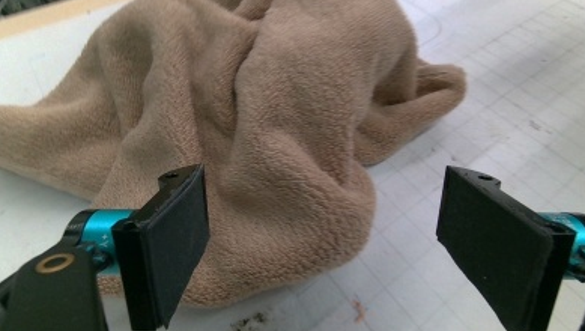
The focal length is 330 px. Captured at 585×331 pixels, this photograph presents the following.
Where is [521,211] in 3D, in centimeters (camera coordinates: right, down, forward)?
(5.1, 1.0, 7.2)

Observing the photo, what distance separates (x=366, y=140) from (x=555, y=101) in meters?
0.171

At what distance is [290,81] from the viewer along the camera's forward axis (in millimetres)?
141

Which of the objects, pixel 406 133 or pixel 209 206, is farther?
pixel 406 133

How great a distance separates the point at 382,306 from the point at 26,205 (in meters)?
0.215

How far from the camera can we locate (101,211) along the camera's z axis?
0.268 feet

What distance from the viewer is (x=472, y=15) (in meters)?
0.324

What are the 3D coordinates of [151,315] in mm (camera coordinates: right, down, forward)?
(-30, 32, 69)

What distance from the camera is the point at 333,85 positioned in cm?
13.8

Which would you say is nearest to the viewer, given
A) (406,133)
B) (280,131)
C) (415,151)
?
(280,131)

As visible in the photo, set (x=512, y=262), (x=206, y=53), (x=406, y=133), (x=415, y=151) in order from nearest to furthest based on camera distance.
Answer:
(x=512, y=262)
(x=206, y=53)
(x=406, y=133)
(x=415, y=151)

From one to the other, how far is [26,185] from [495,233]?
0.250 meters

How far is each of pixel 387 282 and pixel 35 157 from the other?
207mm

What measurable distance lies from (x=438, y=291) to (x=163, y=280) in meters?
0.149

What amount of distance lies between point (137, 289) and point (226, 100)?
0.106 meters

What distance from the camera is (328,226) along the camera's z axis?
13.3cm

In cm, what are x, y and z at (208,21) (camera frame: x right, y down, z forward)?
(-4.3, -7.4, 16.8)

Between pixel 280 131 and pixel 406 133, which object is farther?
pixel 406 133

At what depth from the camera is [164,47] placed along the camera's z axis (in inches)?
6.27

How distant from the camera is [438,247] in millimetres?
183

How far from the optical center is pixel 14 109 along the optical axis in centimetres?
18.5

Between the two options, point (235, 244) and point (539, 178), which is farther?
point (539, 178)

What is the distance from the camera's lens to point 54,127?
7.16 inches
